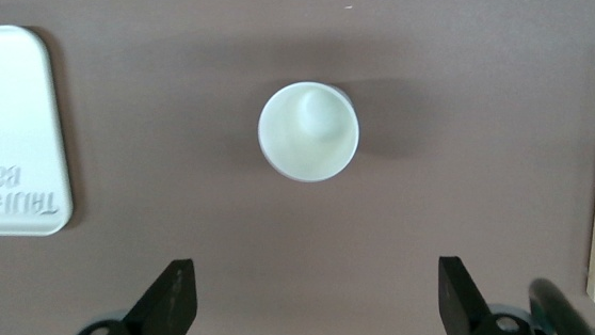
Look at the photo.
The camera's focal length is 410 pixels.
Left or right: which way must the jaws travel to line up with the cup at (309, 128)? Left.
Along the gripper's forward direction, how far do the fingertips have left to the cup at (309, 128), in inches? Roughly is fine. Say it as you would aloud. Nine inches.
